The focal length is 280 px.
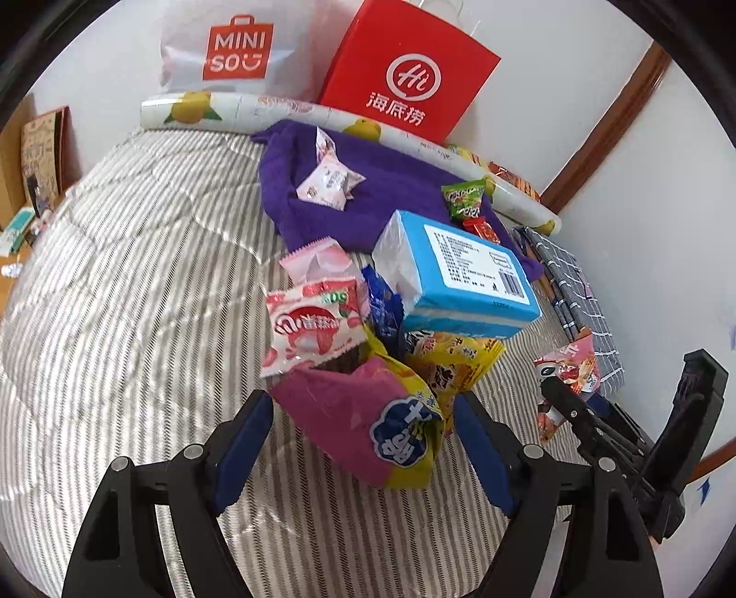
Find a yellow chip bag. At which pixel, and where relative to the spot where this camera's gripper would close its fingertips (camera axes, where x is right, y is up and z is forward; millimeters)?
(460, 359), offset (61, 10, 38)

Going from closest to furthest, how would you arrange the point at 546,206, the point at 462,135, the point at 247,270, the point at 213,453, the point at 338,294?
the point at 213,453 < the point at 338,294 < the point at 247,270 < the point at 462,135 < the point at 546,206

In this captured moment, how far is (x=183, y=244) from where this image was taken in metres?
0.190

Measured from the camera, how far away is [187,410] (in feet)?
0.440

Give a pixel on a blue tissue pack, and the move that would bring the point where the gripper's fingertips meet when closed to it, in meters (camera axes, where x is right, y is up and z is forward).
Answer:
[460,271], offset (0.076, 0.072, 0.077)

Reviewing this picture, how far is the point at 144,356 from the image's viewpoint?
0.447ft

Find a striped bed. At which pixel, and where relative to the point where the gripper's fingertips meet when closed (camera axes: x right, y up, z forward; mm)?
(138, 276), offset (-166, 67, 29)

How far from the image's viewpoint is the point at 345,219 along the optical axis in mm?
226

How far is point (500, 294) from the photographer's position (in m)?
0.219

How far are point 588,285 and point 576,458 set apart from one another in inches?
16.70

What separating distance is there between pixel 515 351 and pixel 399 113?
15.39 inches

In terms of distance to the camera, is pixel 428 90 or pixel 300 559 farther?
pixel 428 90

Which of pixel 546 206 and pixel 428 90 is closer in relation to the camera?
pixel 428 90

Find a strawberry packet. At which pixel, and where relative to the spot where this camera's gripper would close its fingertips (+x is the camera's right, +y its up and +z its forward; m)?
(313, 326), offset (-0.031, 0.031, 0.044)

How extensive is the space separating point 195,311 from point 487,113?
667 mm

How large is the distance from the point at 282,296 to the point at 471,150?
607 mm

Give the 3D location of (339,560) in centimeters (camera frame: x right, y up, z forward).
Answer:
(-1.4, -14.0, 12.0)

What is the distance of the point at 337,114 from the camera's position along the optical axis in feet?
1.027

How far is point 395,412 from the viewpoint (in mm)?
113

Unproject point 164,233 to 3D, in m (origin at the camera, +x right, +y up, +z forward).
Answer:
(-0.167, 0.072, 0.186)

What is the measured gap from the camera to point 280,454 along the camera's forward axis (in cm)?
14.5
